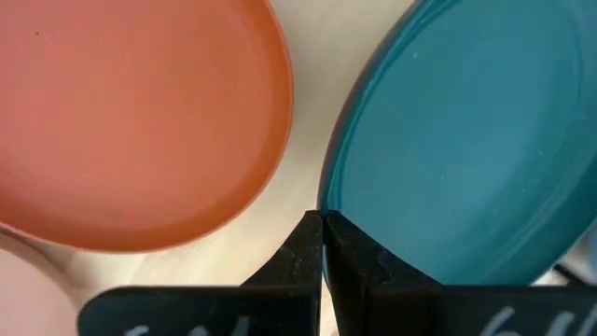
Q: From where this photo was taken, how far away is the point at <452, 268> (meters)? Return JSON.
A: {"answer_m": 0.182}
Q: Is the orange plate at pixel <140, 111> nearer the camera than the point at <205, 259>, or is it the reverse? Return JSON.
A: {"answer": "orange plate at pixel <140, 111>"}
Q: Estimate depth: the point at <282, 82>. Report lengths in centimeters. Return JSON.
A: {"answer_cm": 18.5}
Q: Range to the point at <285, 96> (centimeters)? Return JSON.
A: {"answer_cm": 18.7}
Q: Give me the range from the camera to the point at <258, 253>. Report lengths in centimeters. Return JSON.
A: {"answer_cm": 26.4}
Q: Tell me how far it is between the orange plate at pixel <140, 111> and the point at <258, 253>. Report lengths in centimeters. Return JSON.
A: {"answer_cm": 14.7}
